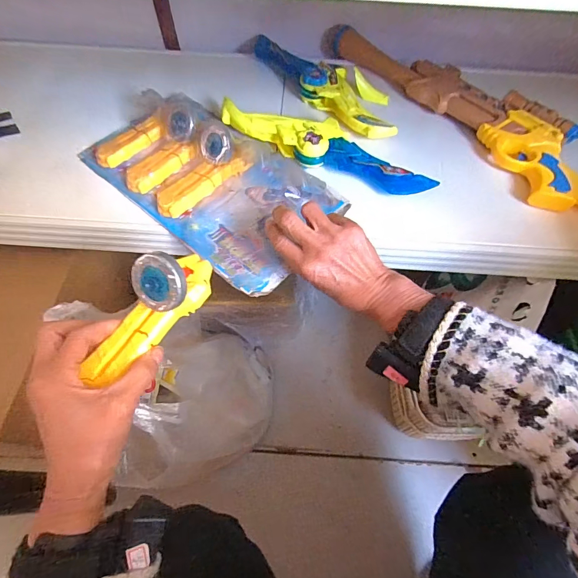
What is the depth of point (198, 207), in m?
0.43
